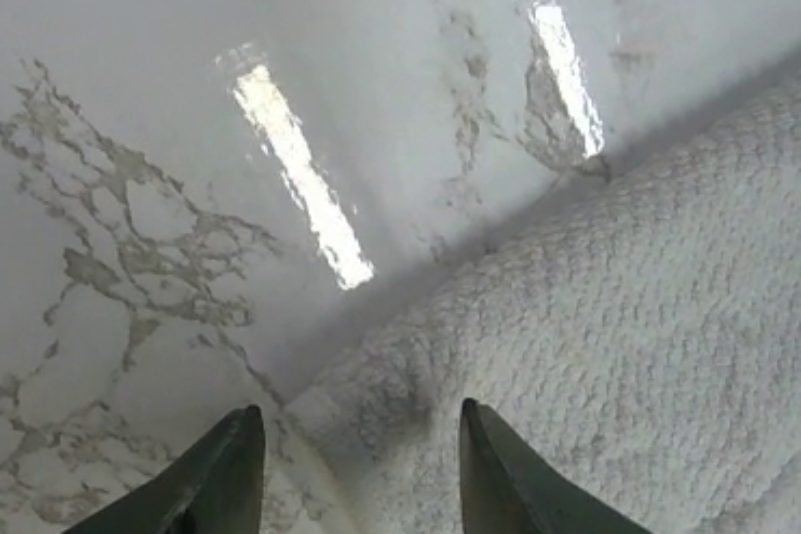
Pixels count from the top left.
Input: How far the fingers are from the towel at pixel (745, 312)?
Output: 9.8 centimetres
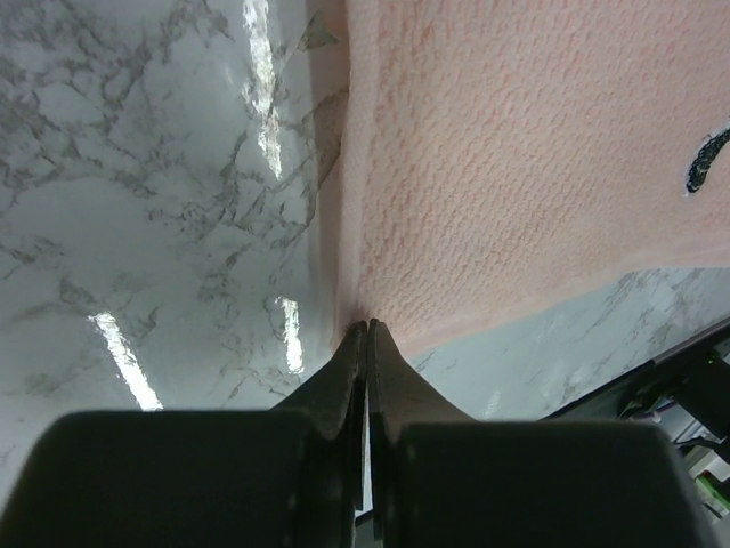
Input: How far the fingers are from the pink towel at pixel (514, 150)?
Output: 7.5 centimetres
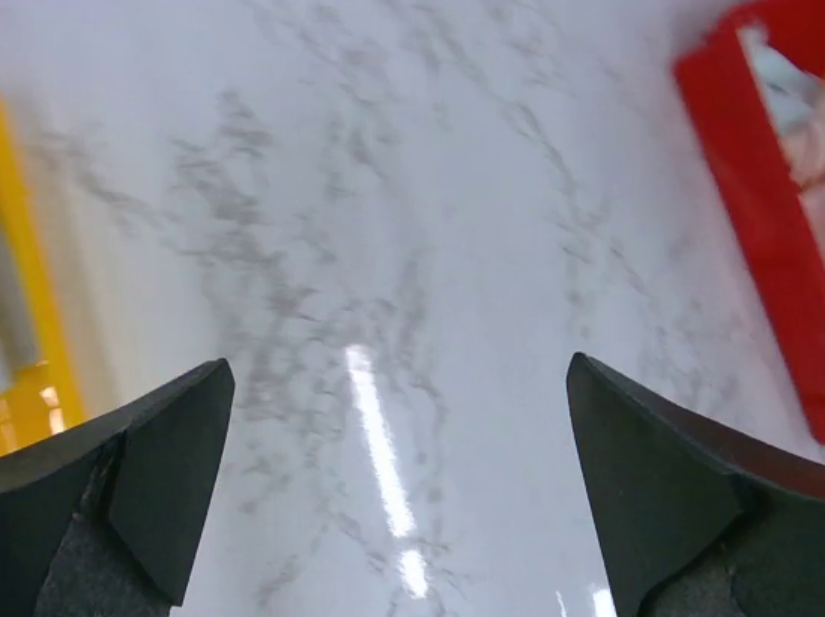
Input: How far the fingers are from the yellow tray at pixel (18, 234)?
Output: 24.9 centimetres
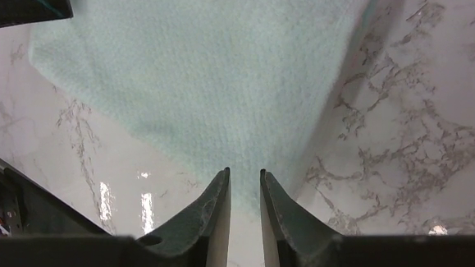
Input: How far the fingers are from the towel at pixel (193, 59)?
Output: 8.0 centimetres
